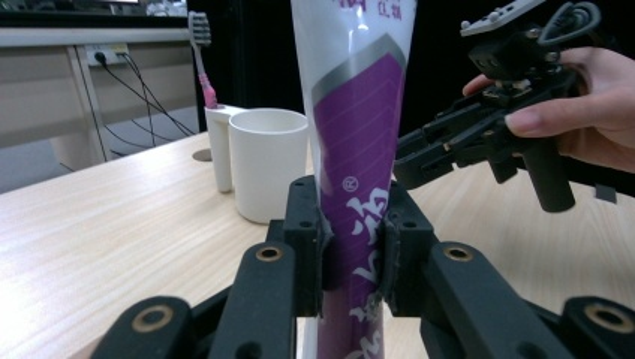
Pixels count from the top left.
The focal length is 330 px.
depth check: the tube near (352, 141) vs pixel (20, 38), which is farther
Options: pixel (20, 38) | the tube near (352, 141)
pixel (20, 38)
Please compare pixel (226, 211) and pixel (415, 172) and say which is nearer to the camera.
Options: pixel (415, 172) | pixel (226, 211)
pixel (415, 172)
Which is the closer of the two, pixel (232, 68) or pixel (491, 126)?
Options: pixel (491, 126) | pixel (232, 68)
pixel (491, 126)
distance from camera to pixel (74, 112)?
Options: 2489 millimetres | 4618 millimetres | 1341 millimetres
1341 millimetres
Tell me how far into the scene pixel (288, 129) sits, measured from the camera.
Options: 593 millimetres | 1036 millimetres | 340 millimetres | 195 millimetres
340 millimetres
